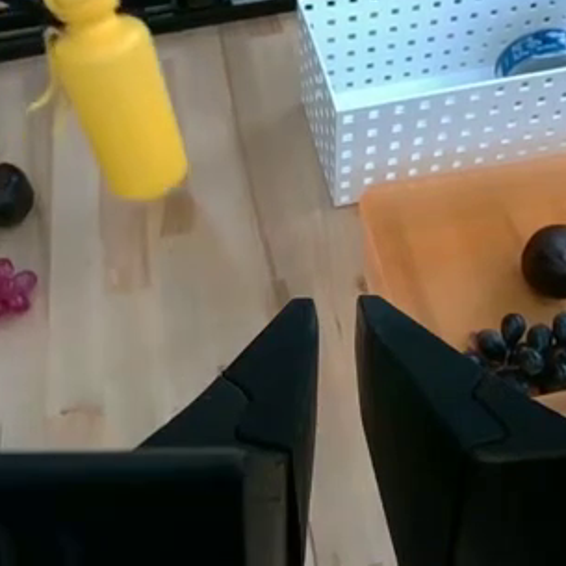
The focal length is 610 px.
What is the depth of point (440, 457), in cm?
6.7
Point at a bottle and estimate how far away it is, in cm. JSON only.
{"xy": [104, 67], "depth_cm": 42.3}
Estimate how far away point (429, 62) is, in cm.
60.7
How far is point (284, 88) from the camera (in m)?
0.635
